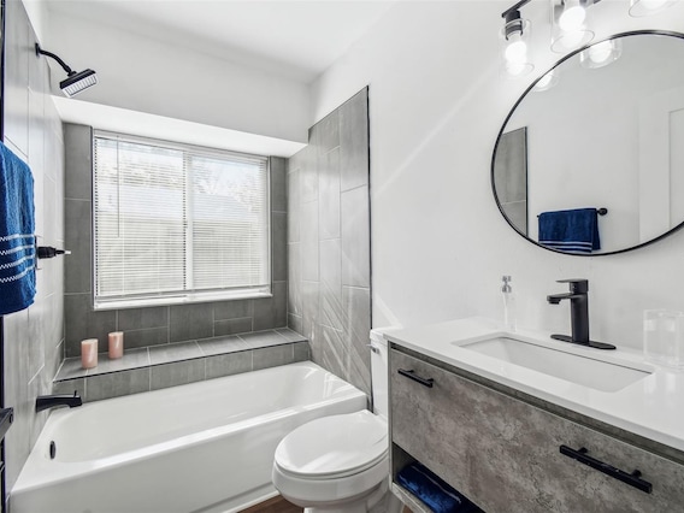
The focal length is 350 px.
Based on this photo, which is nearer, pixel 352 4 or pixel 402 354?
pixel 402 354

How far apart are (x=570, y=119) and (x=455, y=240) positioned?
2.06 ft

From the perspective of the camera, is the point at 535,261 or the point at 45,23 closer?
the point at 535,261

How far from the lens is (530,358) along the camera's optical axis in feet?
3.89

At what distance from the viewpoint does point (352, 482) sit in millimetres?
1371

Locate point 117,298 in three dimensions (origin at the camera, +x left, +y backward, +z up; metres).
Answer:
(1.72, -2.68, -0.32)

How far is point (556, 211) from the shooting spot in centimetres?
122

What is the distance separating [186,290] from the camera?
9.61 feet

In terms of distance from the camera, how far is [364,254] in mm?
2220

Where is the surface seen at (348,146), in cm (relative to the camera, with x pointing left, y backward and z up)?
(-5, -237, 75)

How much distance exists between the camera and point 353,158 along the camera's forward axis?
2.32 meters

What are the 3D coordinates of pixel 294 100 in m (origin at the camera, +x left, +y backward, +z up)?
(0.39, -2.84, 1.27)

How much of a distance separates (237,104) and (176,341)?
75.3 inches

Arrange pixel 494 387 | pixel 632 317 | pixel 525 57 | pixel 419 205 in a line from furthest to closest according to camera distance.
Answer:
pixel 419 205 → pixel 525 57 → pixel 632 317 → pixel 494 387

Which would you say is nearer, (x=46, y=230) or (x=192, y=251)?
(x=46, y=230)

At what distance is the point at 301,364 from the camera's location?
9.24ft

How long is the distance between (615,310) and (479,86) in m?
1.01

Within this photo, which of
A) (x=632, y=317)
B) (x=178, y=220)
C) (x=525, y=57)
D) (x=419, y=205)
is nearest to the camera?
(x=632, y=317)

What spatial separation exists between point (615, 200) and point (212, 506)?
2167mm

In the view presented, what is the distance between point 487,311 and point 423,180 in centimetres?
73

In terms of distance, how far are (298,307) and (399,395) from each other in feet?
6.64

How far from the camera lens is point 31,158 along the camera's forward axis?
5.19 feet

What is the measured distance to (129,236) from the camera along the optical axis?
8.86 feet
